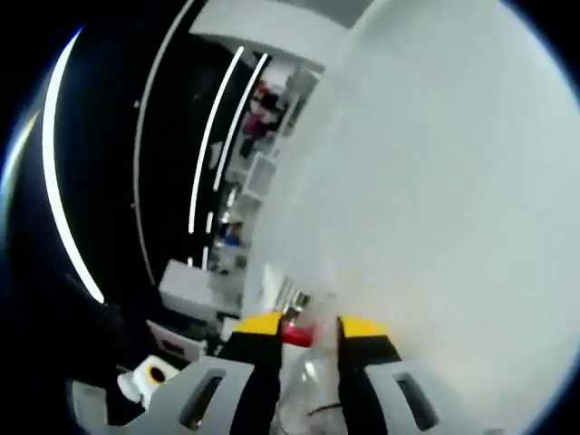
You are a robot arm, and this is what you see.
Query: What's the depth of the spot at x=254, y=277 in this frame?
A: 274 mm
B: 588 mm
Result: B
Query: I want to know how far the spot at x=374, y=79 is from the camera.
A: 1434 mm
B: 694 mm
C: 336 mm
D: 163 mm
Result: D
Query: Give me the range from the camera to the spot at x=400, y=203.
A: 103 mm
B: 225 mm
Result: A
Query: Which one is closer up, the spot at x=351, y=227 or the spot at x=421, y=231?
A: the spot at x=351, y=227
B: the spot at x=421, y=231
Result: B
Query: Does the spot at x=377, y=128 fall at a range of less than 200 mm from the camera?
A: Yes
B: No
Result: A
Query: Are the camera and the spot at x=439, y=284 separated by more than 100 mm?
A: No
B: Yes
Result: A
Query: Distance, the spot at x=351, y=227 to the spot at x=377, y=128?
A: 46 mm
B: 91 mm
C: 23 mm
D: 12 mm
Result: B
